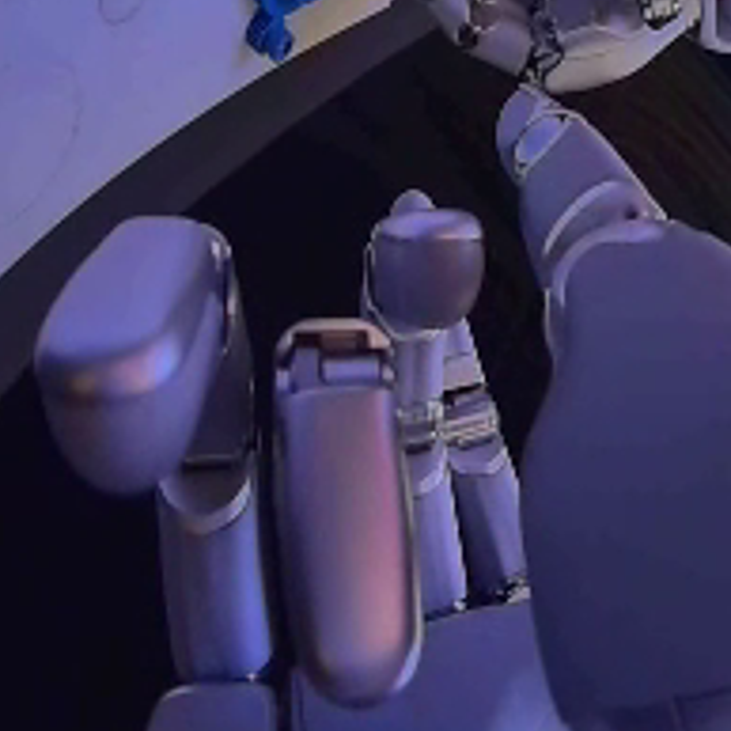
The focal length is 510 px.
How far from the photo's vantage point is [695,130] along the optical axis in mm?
1620

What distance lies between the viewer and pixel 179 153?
0.987 feet

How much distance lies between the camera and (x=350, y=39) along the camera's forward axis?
394mm

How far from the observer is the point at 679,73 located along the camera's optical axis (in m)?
1.739

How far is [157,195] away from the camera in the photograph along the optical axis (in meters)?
0.307

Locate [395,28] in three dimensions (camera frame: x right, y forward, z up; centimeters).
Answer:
(1.6, 45.4, 25.6)

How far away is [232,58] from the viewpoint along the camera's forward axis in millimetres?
269

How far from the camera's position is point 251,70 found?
0.954 ft

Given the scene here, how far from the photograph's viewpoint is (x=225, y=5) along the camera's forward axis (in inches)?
9.12

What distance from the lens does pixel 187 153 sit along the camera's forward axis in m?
0.308
